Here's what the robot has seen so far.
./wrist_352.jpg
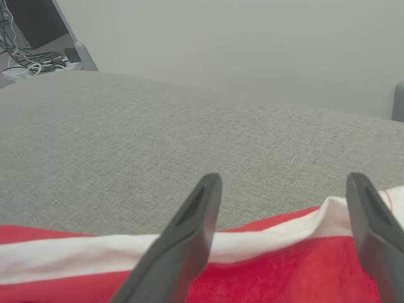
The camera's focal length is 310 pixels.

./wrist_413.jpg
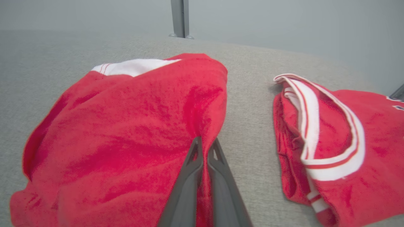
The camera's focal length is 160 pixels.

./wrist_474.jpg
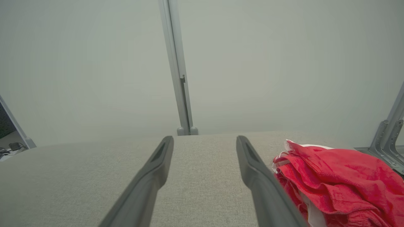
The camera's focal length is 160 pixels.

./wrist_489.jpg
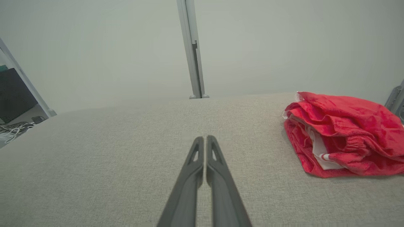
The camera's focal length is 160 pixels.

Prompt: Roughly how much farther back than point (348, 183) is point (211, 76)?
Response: 58.1 cm

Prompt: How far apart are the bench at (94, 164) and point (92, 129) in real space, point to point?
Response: 16.2 cm

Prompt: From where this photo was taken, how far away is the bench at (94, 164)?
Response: 30.9 cm

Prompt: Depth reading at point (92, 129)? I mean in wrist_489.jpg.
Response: 42.7 cm

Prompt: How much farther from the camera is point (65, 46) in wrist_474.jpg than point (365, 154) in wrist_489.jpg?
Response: 47.8 cm

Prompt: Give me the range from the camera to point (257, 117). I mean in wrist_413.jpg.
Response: 19.6 cm

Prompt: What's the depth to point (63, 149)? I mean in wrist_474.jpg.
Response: 49.3 cm

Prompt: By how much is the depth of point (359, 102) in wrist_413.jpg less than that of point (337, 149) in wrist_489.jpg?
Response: 3.6 cm

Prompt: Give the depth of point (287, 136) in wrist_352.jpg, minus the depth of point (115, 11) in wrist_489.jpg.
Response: -42.7 cm

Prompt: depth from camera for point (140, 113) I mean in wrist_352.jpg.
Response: 33.7 cm

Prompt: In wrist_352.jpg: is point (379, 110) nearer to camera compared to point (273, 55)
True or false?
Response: true

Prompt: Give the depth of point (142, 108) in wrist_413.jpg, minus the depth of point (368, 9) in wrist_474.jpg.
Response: -41.2 cm

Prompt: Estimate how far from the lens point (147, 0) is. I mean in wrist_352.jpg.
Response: 79.5 cm

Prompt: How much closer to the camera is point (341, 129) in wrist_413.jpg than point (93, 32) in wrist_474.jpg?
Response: 49.4 cm

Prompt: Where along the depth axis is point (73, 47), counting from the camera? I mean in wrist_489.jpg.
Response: 77.7 cm

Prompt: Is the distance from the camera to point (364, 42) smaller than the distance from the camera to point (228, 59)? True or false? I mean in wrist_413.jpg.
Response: false

